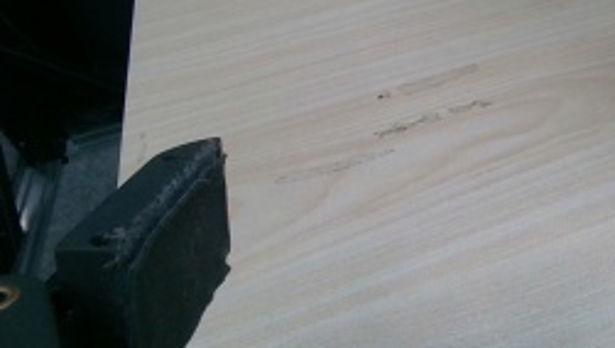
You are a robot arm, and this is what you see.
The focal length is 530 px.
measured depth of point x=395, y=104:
0.240m
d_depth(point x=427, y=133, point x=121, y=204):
0.141m
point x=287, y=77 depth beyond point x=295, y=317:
0.094m
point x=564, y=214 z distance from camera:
0.179m
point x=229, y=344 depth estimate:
0.180m
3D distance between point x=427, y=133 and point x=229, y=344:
0.112m
